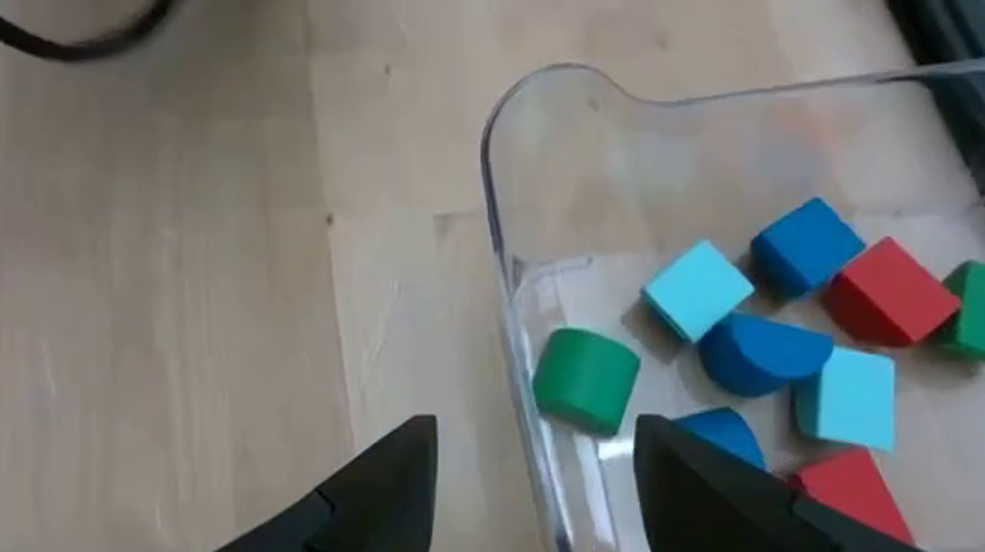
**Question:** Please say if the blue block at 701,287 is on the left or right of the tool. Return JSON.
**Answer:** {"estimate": "right"}

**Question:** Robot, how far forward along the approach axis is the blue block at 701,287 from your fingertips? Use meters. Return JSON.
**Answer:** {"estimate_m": 0.133}

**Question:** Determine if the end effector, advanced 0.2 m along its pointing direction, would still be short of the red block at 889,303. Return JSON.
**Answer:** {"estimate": false}

